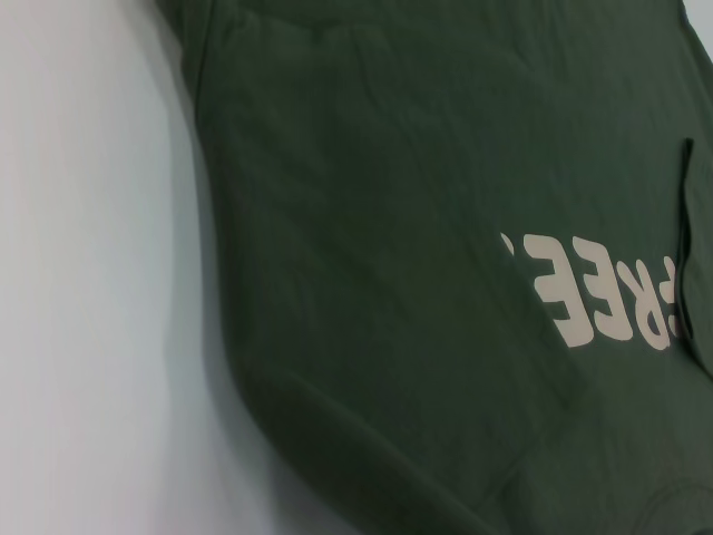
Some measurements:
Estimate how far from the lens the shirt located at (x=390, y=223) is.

25.1 centimetres

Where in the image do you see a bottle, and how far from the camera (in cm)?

bottle not visible

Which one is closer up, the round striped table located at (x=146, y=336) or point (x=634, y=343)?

not in this picture

